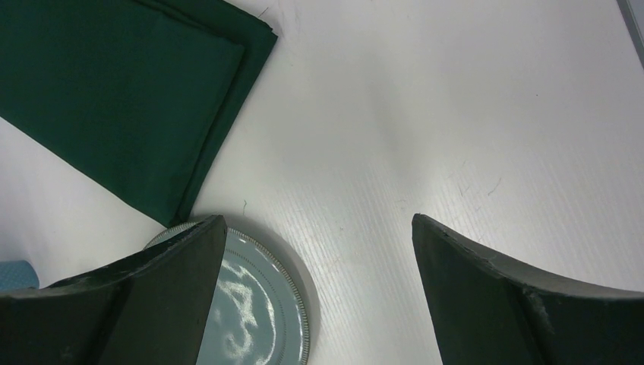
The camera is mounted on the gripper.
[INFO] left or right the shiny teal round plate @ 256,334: left
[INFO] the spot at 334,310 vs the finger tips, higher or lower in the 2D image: lower
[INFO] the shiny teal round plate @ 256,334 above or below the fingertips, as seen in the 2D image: below
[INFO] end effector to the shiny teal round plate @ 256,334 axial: 14 millimeters
